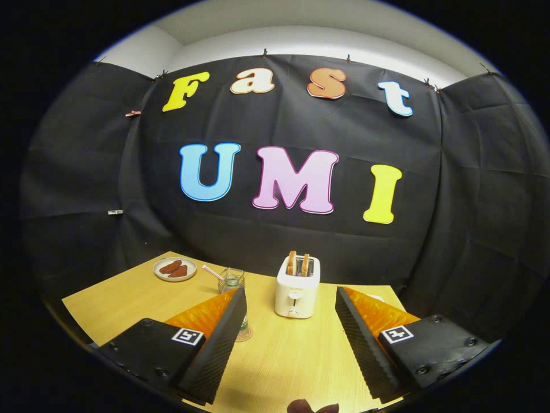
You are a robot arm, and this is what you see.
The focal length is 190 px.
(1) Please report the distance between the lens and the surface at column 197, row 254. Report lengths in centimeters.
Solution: About 91.9 centimeters.
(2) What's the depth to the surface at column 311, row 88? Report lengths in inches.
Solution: About 29.5 inches.
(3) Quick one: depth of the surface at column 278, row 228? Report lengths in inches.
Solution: About 31.9 inches.
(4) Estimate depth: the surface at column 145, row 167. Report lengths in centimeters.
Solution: About 92.2 centimeters.
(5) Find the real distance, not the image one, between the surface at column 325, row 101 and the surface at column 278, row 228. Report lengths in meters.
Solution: About 0.723 meters.
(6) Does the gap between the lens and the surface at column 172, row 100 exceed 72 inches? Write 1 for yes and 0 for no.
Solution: 0
